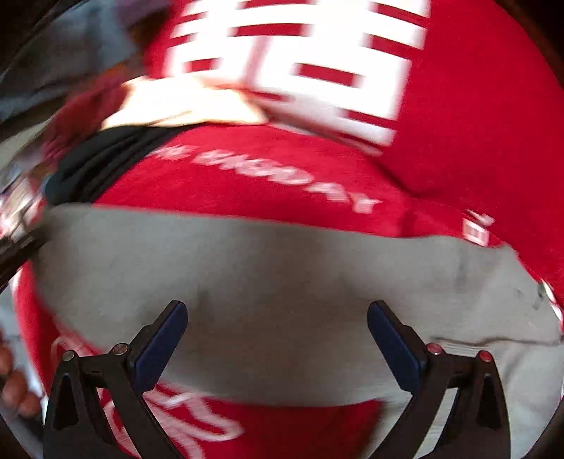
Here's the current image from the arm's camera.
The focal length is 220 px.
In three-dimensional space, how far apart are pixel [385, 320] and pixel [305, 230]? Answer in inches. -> 3.5 in
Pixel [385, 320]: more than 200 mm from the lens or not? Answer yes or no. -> no
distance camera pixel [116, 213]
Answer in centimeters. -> 14.5 cm
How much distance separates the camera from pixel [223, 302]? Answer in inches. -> 4.9 in
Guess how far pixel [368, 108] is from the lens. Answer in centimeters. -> 17.3 cm
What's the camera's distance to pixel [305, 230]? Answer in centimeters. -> 15.7 cm
